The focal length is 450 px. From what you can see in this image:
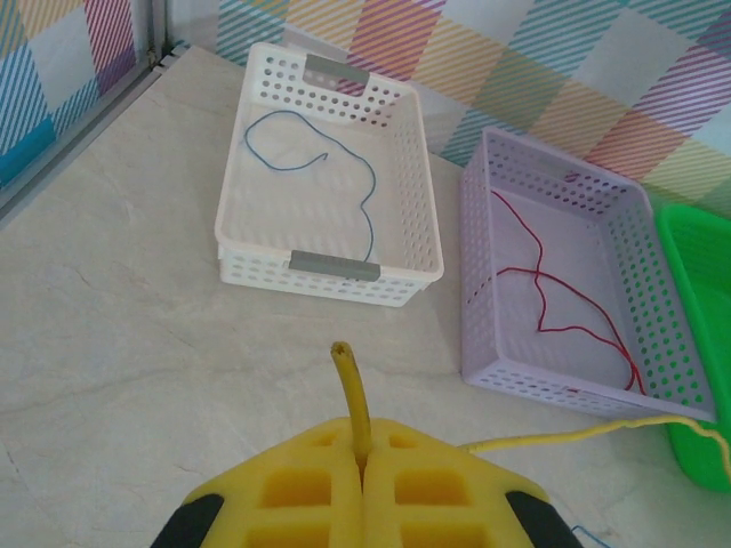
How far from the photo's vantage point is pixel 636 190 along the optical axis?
61.4 cm

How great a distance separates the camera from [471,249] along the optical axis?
0.52m

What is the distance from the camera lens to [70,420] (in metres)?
0.34

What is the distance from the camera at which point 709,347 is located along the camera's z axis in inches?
18.09

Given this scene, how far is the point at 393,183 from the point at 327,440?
1.681ft

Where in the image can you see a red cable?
[537,272]

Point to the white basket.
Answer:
(331, 274)

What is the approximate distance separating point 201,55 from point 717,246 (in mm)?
762

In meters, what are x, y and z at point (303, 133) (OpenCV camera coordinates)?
(-0.072, -0.183, 0.576)

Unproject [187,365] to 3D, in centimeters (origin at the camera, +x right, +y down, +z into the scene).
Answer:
(-14.7, 7.8, 38.4)

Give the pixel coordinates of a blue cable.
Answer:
[326,154]

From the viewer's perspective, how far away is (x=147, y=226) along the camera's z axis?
44.1 cm

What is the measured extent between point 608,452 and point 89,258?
1.813 feet

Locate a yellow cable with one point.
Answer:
[352, 388]

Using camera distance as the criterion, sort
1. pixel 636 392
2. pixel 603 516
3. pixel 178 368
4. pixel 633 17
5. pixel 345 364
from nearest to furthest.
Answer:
pixel 345 364 < pixel 178 368 < pixel 603 516 < pixel 633 17 < pixel 636 392

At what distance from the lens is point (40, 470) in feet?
1.03

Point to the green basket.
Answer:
[715, 331]

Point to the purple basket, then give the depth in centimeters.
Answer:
[480, 285], 46.7 centimeters

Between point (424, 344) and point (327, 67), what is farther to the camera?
point (327, 67)

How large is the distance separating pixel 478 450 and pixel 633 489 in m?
0.18

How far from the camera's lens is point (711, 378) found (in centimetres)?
44.5

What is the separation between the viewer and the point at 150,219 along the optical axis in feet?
1.46

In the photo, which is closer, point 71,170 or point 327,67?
point 71,170
